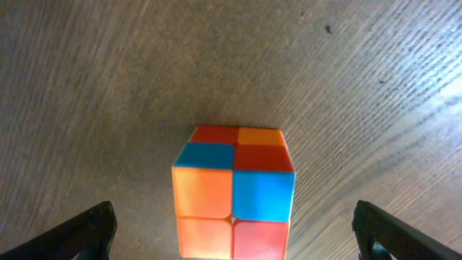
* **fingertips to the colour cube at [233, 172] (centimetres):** 1.8
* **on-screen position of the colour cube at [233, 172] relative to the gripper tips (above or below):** above
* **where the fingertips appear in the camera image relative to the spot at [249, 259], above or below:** above
